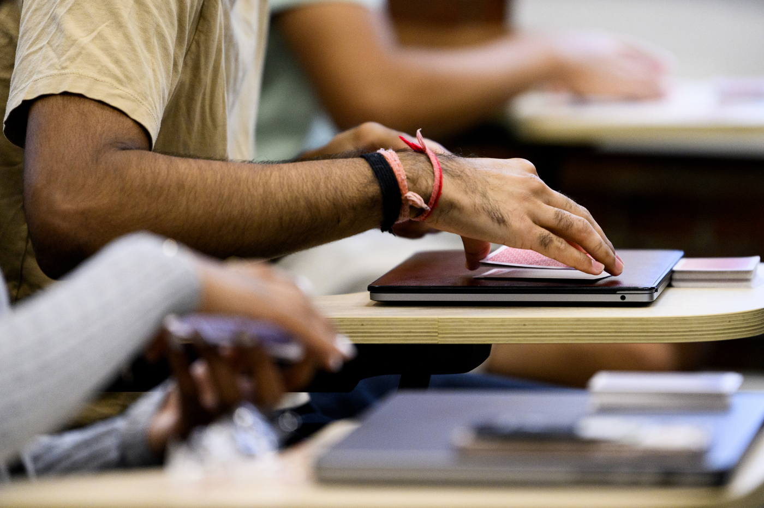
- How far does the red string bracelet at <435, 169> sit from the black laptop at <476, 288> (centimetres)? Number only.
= 10.8
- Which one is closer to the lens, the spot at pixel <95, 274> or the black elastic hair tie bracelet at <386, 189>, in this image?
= spot at pixel <95, 274>
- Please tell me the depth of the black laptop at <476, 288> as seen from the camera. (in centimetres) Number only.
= 101.2
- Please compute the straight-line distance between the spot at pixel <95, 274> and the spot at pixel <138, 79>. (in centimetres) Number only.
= 33.5
